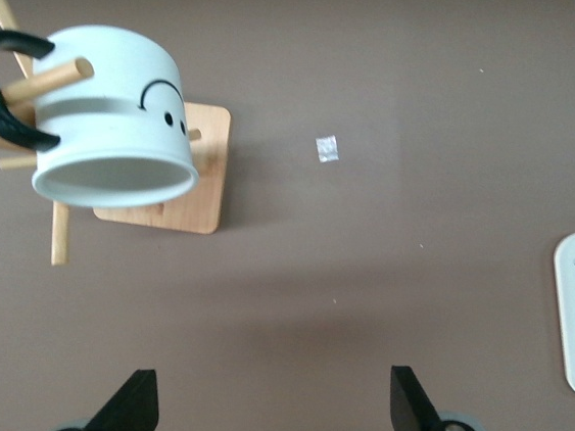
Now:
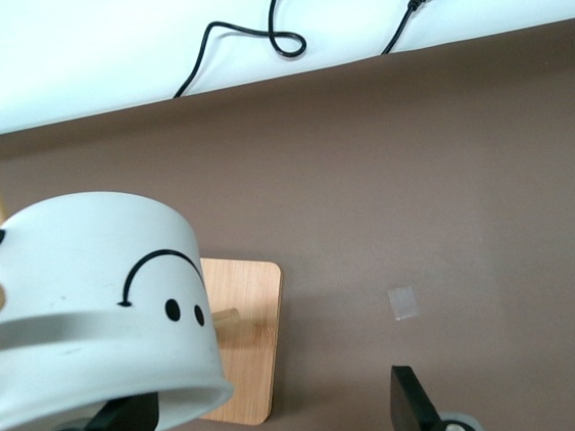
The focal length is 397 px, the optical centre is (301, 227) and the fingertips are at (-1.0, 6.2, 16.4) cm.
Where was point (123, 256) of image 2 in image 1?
[139, 78]
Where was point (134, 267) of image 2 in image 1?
[146, 86]
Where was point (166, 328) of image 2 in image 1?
[165, 128]
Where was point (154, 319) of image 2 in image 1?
[158, 121]
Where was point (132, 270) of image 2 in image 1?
[145, 88]
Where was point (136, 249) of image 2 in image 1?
[147, 75]
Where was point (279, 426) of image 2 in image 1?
[224, 237]
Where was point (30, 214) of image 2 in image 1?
[71, 35]
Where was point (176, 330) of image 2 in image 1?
[170, 131]
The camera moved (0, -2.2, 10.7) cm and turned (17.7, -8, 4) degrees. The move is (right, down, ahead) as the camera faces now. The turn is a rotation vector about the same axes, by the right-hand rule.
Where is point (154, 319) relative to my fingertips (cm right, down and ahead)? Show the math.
Match in image 1: (158, 121)
Lens distortion: small
Without the rotation = (158, 121) rotated by (-17.7, 8, -4) degrees = (219, 255)
Shift in x = 219 - 154 = 65 px
Pixels from centre = 219 - 301 = -82 px
Depth = (focal length * move right - pixels from centre * move ahead) / shift = (397 * 0 - (-82) * 10.7) / 65 = (0 - (-877.4)) / 65 = 877.4 / 65 = 13.5 cm
Right of the camera = (x - centre x) * depth / focal length = (154 - 301) * 13.5 / 397 = -5.0 cm
Down from the camera = (y - centre y) * depth / focal length = (319 - 227) * 13.5 / 397 = 3.1 cm
From the fingertips = (right, down, depth) - fingertips = (-5.0, 3.1, 13.5) - (-1.0, 6.2, 16.4) = (-4.0, -3.1, -2.9) cm
Between the fingers? no
